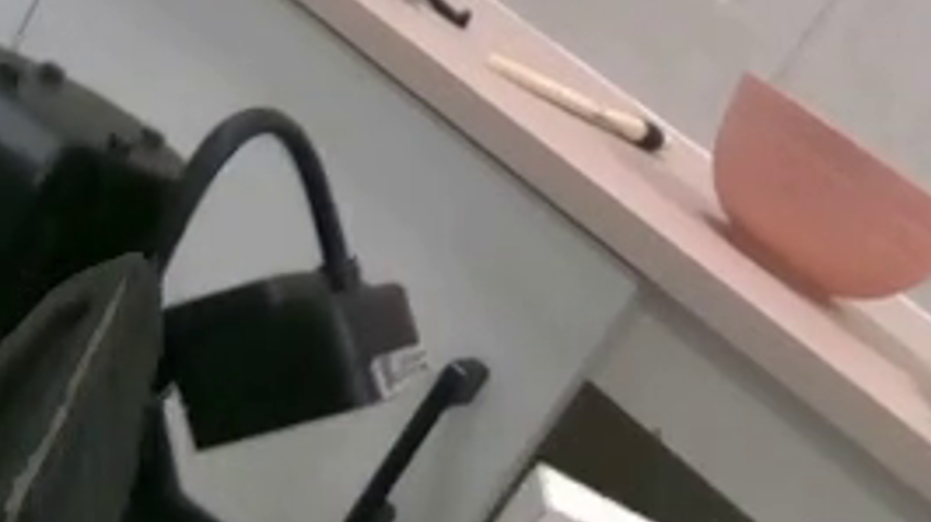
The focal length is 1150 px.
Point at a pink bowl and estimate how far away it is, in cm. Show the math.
Location: (838, 222)
Edge pixels: (717, 138), (921, 281)
Span in the image = sqrt((921 - 717)**2 + (281 - 138)**2) = 249 px
Real span ~ 12.0 cm
Depth = focal length * real span / span in the image = 1150 * 12.0 / 249 = 55.4 cm
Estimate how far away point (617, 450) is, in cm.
48.5
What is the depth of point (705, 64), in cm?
106.1
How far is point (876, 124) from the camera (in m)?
0.992
